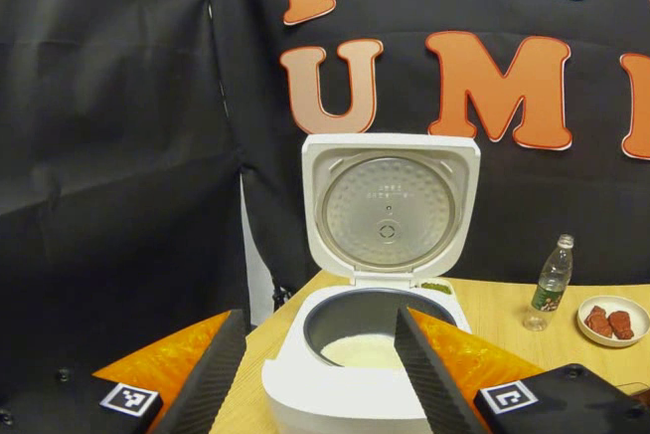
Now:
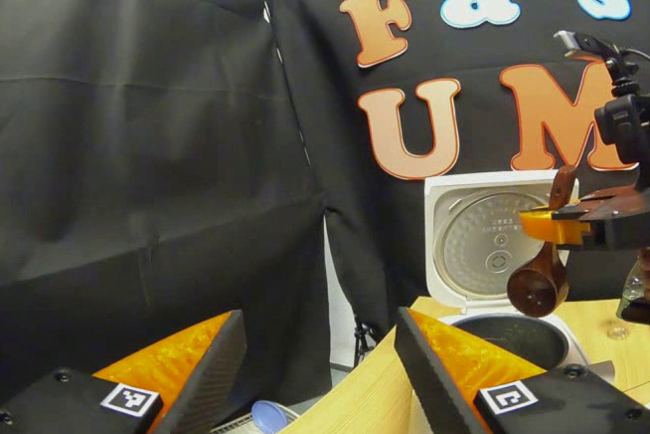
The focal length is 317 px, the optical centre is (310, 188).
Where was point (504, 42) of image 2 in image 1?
[438, 8]
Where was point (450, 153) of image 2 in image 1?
[366, 114]
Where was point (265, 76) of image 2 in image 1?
[190, 31]
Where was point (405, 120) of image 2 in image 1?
[324, 79]
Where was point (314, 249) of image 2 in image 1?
[229, 207]
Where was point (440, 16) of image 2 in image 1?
out of view
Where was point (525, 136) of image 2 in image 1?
[446, 103]
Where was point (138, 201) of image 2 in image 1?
[42, 156]
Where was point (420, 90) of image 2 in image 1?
[342, 49]
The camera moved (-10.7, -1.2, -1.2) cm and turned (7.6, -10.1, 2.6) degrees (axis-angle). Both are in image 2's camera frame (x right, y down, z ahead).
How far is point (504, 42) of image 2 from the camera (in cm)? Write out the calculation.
Same point in image 1: (438, 8)
Lens distortion: too large to triangulate
Depth ≈ 67.1 cm
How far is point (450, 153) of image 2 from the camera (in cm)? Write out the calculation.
Same point in image 1: (366, 114)
Lens distortion: too large to triangulate
Depth ≈ 86.3 cm
